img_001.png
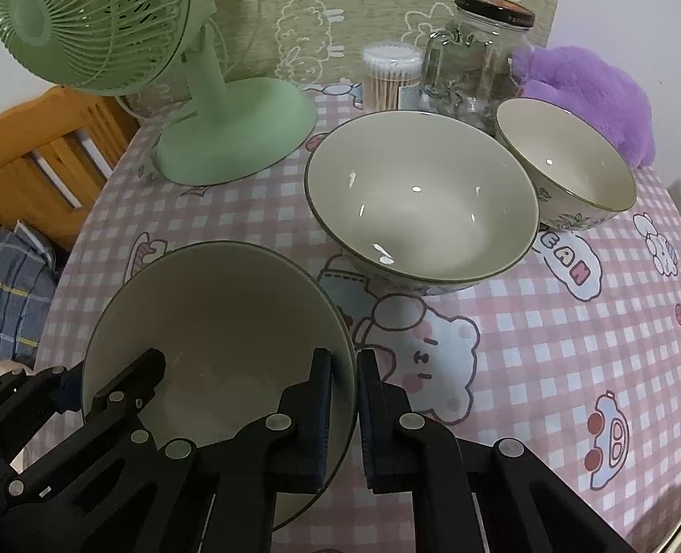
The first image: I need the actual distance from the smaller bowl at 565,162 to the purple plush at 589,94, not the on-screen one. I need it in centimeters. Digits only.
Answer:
12.1
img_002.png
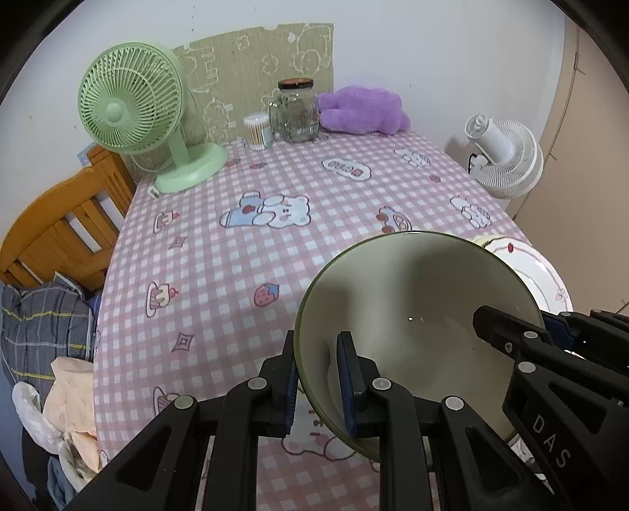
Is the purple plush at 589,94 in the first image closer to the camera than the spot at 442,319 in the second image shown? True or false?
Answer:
False
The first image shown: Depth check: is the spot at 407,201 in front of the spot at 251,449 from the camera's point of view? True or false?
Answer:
False
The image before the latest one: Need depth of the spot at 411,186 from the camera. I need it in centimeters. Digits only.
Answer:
20.1
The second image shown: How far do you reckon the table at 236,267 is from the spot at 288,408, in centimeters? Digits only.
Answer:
23.7
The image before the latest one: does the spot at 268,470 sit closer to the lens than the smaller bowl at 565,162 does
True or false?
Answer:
True
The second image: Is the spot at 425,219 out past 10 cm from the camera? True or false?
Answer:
True
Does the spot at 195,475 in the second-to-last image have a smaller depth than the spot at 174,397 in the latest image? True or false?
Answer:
True
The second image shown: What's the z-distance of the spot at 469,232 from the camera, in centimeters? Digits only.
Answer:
31.1
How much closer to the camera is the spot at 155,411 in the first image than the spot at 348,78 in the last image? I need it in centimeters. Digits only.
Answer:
30.9
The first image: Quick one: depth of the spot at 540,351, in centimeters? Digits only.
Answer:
17.6
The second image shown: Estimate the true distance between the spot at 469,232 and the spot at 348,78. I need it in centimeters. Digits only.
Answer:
46.2
